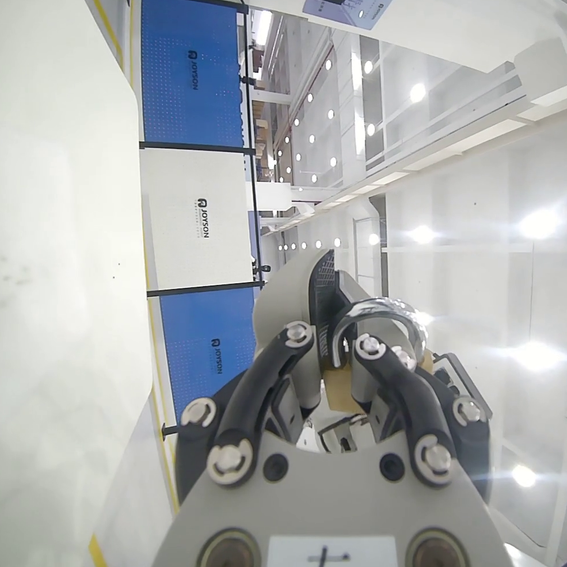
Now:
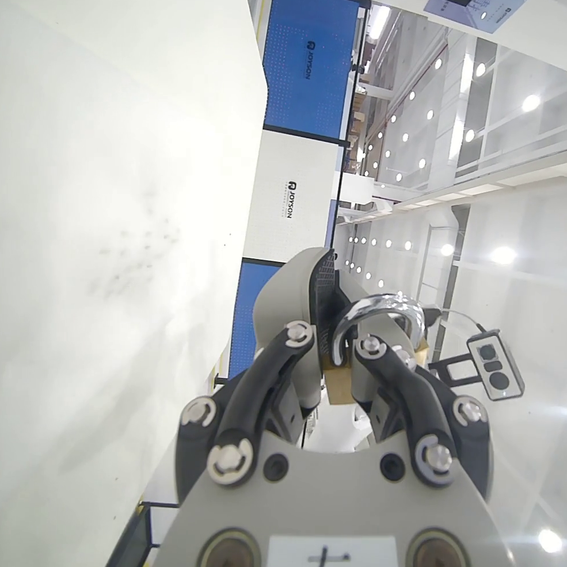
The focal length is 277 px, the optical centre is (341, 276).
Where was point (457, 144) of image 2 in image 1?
[361, 139]
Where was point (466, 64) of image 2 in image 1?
[354, 63]
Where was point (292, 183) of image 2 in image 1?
[201, 201]
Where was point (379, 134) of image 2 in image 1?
[286, 139]
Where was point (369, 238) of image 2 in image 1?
[298, 242]
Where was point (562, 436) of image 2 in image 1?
[507, 380]
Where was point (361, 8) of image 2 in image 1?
[239, 14]
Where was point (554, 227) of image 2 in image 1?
[459, 201]
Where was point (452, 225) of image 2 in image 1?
[373, 215]
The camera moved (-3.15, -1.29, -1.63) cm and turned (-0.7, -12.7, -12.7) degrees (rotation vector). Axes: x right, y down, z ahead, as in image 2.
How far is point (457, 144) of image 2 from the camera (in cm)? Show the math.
Same point in image 1: (361, 139)
Lens distortion: small
With the camera's turn undone = (361, 139) rotated by (0.7, 12.7, 12.7) degrees = (457, 142)
Parallax in y = 142 - 144 = -2 px, too small to triangulate
Estimated depth: about 556.4 cm
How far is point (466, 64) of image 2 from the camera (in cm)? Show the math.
Same point in image 1: (354, 63)
Lens distortion: too large to triangulate
Estimated depth: about 518.8 cm
